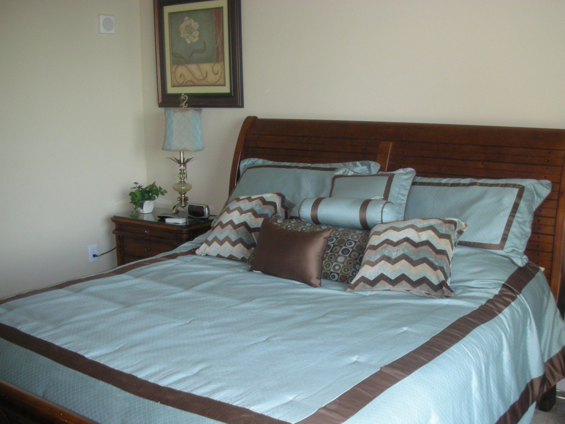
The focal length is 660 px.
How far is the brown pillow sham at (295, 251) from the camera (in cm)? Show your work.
Opposite edges: (256, 243), (323, 257)
Physical size ≈ 30.2 cm
Size in pixels = √((323 - 256)² + (257 - 243)²) = 68 px
Distance = focal length · physical size / size in pixels = 660 · 30.2 / 68 = 293.1 cm
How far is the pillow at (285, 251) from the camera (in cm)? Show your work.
Opposite edges: (256, 244), (323, 258)
Physical size ≈ 30.2 cm
Size in pixels = √((323 - 256)² + (258 - 244)²) = 68 px
Distance = focal length · physical size / size in pixels = 660 · 30.2 / 68 = 293.1 cm
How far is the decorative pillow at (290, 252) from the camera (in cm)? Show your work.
Opposite edges: (256, 243), (323, 257)
Physical size ≈ 30.2 cm
Size in pixels = √((323 - 256)² + (257 - 243)²) = 68 px
Distance = focal length · physical size / size in pixels = 660 · 30.2 / 68 = 293.1 cm
